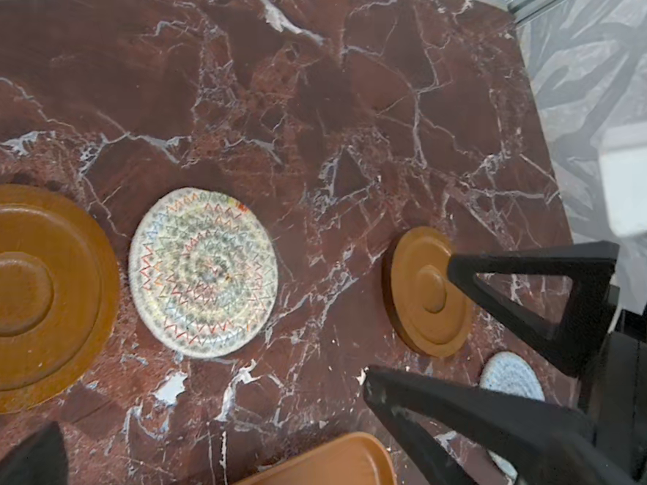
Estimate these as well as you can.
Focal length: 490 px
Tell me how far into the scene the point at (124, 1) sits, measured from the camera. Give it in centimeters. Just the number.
33.2
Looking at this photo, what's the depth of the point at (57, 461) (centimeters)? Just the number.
9.7
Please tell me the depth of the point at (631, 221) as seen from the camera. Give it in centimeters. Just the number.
15.8
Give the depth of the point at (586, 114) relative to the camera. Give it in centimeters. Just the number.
71.6
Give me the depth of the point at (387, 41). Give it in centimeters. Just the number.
51.0
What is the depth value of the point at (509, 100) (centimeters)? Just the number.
64.5
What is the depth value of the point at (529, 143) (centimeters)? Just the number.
65.6
